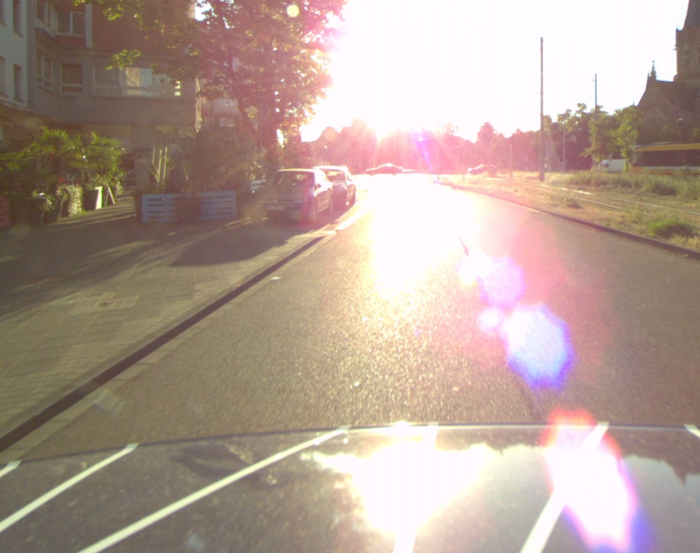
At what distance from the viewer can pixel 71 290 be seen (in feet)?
26.6

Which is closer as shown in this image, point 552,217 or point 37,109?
point 552,217

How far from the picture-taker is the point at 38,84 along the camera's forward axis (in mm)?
26876

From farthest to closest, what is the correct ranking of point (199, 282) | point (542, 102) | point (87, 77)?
1. point (542, 102)
2. point (87, 77)
3. point (199, 282)

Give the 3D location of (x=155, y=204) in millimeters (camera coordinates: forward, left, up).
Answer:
(14900, 5204, 2114)

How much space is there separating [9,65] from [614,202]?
994 inches

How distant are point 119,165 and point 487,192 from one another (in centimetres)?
1546

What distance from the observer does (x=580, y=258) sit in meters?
8.10

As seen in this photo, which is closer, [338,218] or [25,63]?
[338,218]

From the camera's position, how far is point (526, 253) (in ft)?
28.9

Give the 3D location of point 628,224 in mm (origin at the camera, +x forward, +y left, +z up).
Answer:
(10857, -6569, 1148)

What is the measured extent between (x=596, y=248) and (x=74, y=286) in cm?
852

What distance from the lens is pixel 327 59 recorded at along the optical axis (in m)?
19.6

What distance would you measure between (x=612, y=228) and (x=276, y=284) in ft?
24.0

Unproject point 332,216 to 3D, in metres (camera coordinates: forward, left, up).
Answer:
(16.63, 0.42, 1.99)

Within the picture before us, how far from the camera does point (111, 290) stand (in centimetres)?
789

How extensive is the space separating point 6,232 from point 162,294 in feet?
29.3

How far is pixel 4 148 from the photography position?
71.7 ft

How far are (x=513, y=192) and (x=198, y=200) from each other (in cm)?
1444

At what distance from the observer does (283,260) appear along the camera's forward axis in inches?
360

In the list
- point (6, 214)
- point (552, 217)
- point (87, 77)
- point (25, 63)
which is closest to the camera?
point (552, 217)

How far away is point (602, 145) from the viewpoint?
3274 cm

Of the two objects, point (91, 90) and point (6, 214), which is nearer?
point (6, 214)
